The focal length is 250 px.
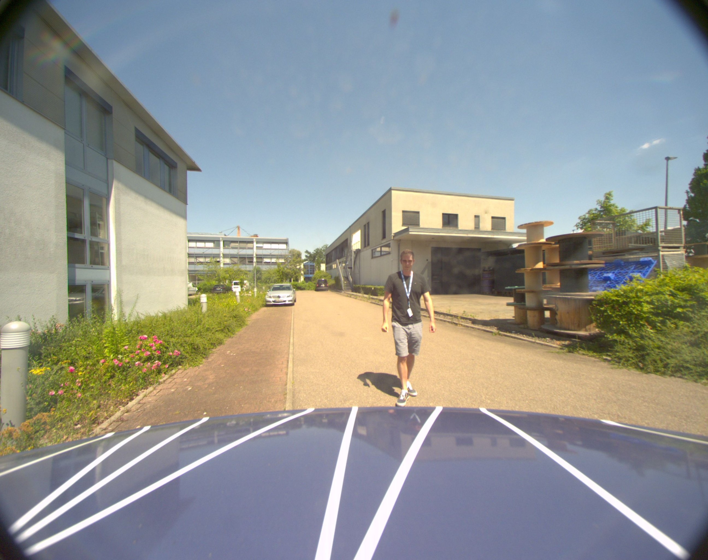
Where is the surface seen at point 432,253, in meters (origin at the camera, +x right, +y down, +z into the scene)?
(6.85, -2.58, 22.19)

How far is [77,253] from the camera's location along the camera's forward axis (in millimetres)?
8773

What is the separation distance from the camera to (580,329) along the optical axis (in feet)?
17.7

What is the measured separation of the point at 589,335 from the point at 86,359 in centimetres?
907

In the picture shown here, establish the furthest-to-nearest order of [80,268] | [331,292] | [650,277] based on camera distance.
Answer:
[331,292], [80,268], [650,277]

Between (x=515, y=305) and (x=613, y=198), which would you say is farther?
(x=613, y=198)

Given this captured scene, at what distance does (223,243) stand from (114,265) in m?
42.1

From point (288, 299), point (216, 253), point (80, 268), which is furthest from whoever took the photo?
point (216, 253)

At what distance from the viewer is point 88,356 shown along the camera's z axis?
4119 mm

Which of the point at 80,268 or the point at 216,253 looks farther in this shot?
the point at 216,253

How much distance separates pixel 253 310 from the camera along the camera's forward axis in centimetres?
1288

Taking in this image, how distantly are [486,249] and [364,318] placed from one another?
17.5 meters

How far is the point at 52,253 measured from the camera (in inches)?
283

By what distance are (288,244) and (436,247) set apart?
36.9m

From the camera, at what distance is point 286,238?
50337mm

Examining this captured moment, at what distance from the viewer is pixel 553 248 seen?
253 inches

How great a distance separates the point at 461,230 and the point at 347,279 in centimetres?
1937

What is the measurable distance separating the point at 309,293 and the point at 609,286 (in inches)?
1187

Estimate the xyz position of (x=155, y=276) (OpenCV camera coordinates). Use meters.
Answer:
(-9.64, -0.32, 11.96)

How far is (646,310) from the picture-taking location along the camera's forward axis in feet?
14.4

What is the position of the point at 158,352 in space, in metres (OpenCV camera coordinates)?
(-3.49, 1.22, 4.40)

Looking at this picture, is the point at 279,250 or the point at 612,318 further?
the point at 279,250

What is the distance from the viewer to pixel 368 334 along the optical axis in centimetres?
750
